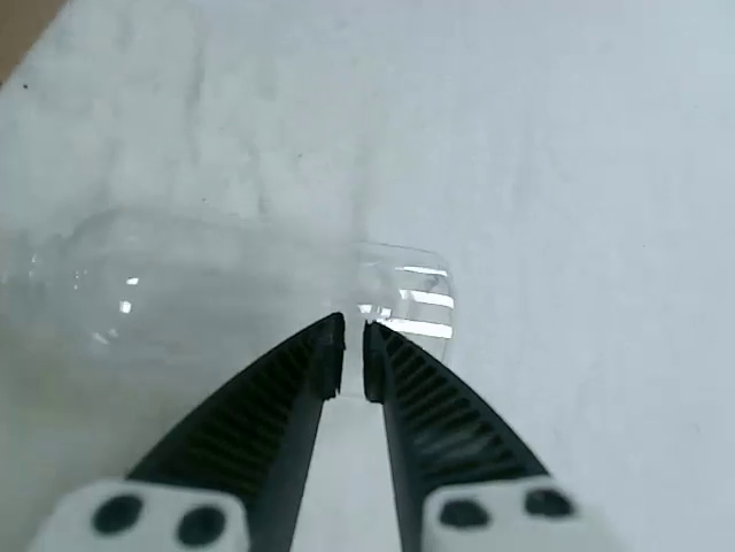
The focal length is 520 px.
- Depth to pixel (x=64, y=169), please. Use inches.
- The depth of pixel (x=64, y=169) is 6.7 inches.
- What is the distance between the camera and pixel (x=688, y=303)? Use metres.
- The camera sees pixel (x=688, y=303) at a depth of 0.240 metres.
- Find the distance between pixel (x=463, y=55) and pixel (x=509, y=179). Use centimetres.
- Going straight from pixel (x=463, y=55) to pixel (x=509, y=179) covers 6.1 centimetres.
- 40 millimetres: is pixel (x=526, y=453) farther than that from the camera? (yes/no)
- Yes
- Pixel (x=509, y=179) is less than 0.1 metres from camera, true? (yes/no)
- No
